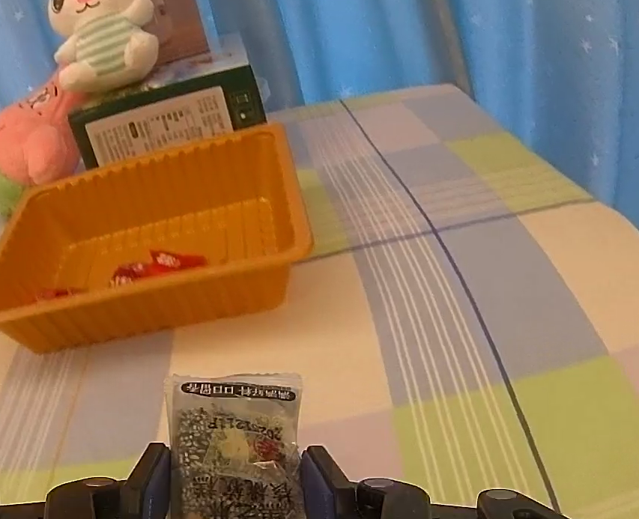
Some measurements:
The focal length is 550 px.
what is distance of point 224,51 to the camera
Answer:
About 65 cm
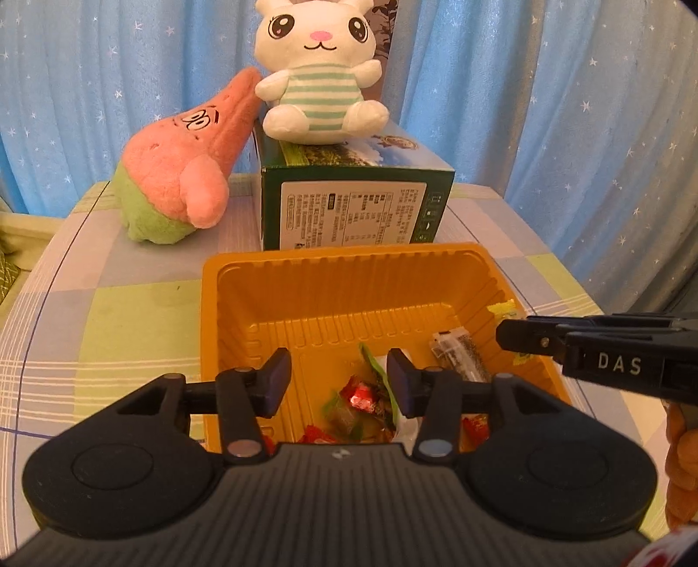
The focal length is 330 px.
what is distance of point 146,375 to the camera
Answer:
About 24 cm
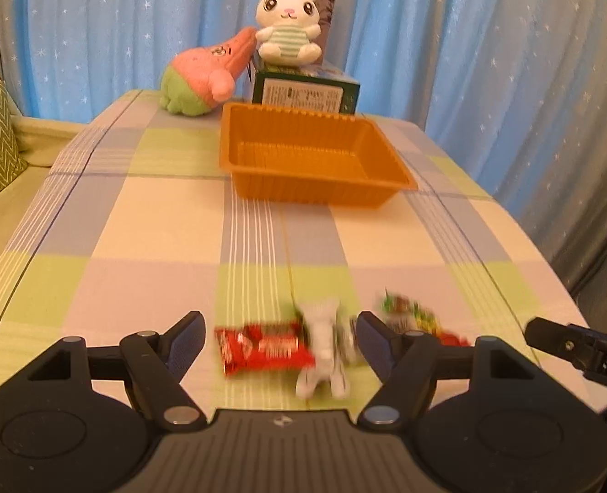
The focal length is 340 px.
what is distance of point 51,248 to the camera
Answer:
About 32 cm
